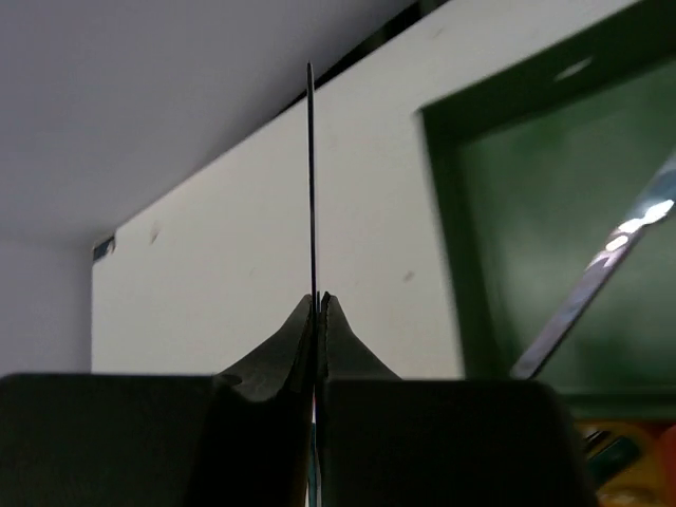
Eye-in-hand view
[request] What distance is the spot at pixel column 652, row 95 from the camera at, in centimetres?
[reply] 24.5 centimetres.
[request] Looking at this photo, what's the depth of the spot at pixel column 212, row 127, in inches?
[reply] 20.1 inches.
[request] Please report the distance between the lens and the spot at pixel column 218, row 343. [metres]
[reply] 0.510 metres.
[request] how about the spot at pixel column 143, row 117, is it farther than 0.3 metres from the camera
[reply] Yes.
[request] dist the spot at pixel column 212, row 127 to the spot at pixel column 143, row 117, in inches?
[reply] 3.1 inches.
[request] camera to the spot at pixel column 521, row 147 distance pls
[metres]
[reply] 0.291 metres.
